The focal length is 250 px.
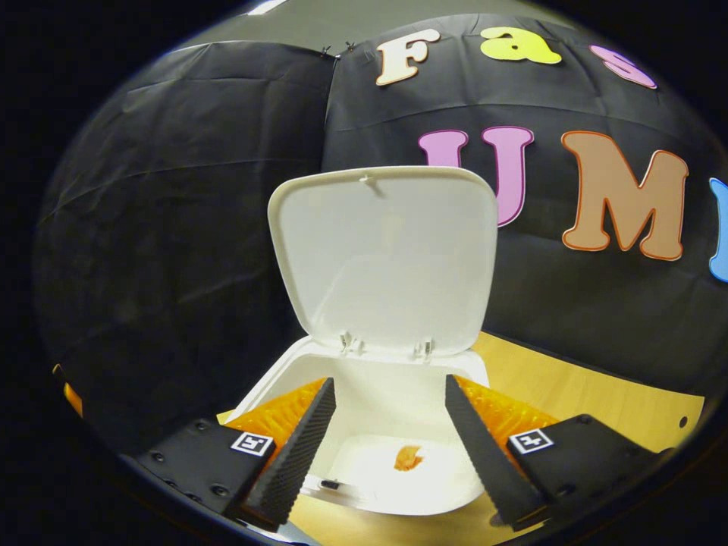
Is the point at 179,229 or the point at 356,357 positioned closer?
the point at 356,357

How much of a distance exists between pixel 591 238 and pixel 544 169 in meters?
0.215

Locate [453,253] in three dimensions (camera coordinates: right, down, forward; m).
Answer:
(0.071, -0.019, 0.189)

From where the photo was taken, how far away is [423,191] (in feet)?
0.582

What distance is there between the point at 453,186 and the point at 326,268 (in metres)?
0.137

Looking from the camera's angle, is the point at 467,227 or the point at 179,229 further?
the point at 179,229

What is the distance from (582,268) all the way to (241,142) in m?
1.124

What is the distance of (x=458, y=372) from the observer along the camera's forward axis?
0.667 feet

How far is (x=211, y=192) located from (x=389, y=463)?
3.522ft

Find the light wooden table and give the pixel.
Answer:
(591, 409)

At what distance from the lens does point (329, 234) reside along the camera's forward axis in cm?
21.7

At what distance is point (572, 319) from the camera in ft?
1.548

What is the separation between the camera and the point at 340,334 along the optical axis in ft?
0.831

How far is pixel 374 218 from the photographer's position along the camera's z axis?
0.653ft

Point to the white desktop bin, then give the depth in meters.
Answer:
[265,390], 0.187 meters

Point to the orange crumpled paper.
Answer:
(408, 457)

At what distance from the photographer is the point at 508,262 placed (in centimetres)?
57.5

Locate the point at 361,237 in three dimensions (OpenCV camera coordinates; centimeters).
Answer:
(-0.2, -3.4, 20.9)

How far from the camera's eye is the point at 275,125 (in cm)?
77.0

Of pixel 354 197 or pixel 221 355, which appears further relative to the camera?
pixel 221 355
